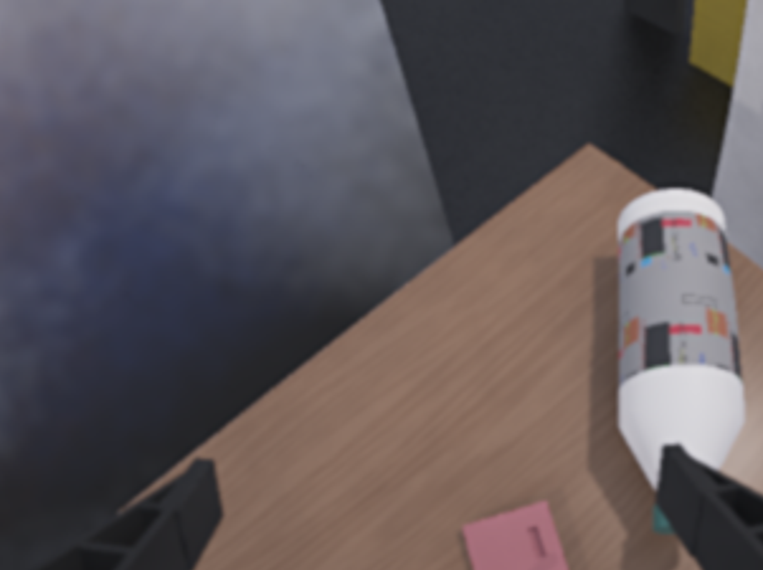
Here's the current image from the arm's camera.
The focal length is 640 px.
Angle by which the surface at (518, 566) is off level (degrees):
0
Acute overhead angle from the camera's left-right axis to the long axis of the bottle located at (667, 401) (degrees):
79
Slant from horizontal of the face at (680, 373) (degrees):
9
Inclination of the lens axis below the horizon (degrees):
54
